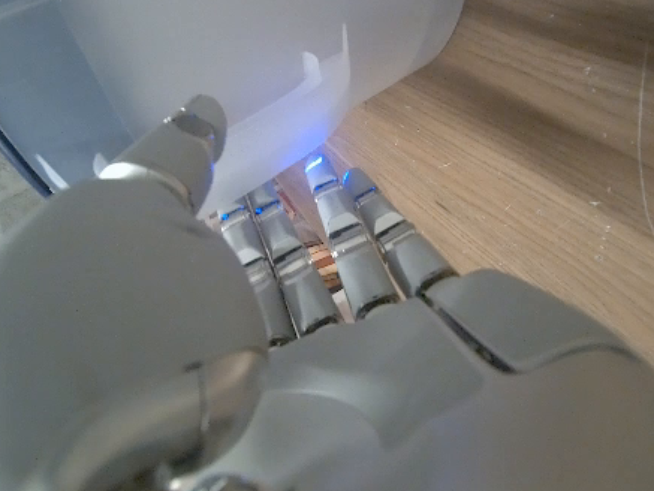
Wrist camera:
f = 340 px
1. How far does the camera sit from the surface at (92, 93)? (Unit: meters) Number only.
0.138
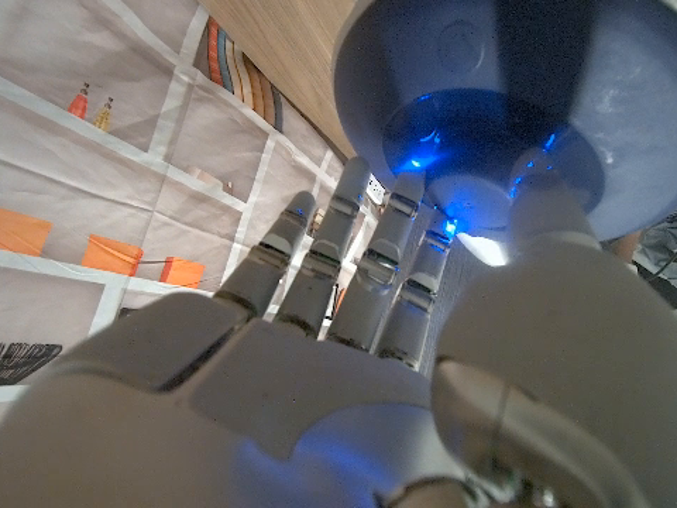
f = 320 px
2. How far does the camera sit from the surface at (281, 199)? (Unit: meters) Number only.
0.679
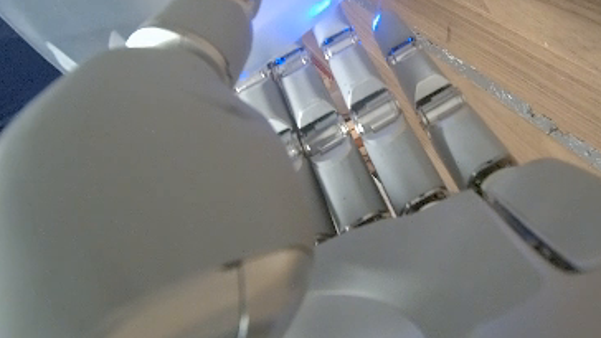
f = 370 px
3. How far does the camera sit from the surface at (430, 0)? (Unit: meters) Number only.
0.366
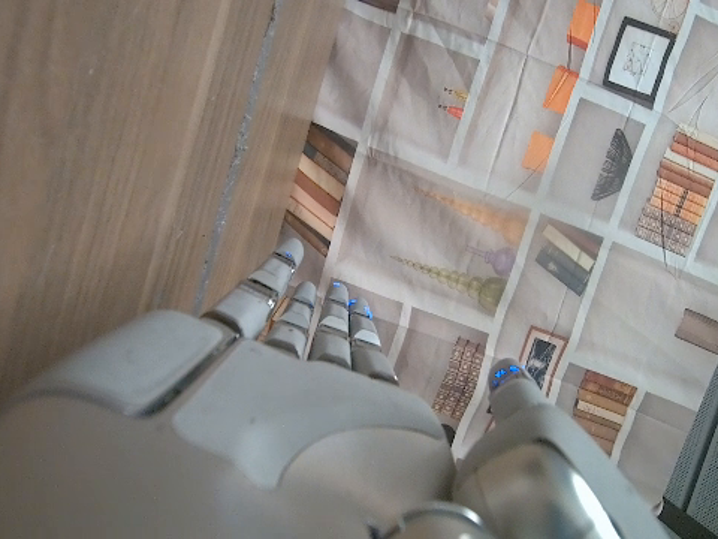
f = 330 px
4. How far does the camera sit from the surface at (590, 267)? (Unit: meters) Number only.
0.583
